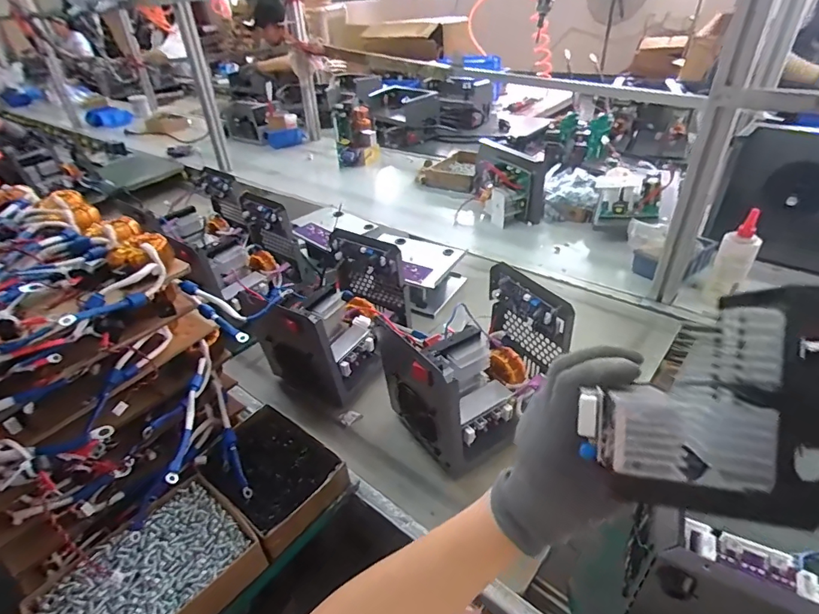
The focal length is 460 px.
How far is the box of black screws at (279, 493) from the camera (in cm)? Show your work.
Edge pixels: (236, 426), (321, 514)
Actual size ≈ 16.1 cm
Apparent size = √((321 − 236)² + (514 − 426)²) = 122 px
Depth = focal length × actual size ÷ apparent size = 460 × 16.1 ÷ 122 = 60.7 cm
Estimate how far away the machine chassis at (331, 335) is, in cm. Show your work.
Edge pixels: (398, 247), (286, 384)
Actual size ≈ 29.0 cm
Apparent size = √((398 − 286)² + (384 − 247)²) = 177 px
Depth = focal length × actual size ÷ apparent size = 460 × 29.0 ÷ 177 = 75.4 cm
